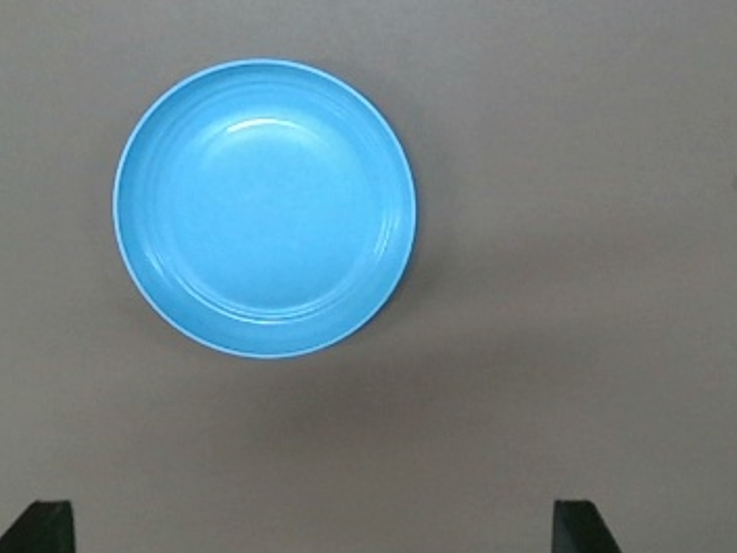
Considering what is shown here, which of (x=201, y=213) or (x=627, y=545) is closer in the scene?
(x=201, y=213)

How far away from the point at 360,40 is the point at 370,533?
35.0 centimetres

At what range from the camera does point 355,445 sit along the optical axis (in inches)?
23.14

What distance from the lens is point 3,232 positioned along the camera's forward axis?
557mm

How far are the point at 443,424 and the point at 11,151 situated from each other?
1.162 feet

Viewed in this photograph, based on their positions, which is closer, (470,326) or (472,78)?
(472,78)

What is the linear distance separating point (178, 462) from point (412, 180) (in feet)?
0.86

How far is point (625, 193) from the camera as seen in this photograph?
21.42 inches

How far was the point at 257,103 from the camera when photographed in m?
0.53

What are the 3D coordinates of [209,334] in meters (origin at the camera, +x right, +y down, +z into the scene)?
(-0.107, 0.039, 0.550)

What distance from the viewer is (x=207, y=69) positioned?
0.51m

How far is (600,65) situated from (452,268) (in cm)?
16.7

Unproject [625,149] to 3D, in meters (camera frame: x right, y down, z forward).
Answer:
(0.172, -0.086, 0.537)

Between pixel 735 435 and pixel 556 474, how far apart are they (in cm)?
13.0

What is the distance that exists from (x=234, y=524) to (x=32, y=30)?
0.38 m

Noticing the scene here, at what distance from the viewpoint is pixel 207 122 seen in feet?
1.74

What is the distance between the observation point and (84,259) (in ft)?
1.84

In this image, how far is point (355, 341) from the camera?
1.871 feet

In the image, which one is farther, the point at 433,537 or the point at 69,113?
the point at 433,537

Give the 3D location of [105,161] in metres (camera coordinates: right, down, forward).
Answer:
(-0.179, -0.078, 0.545)

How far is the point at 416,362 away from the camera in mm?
573
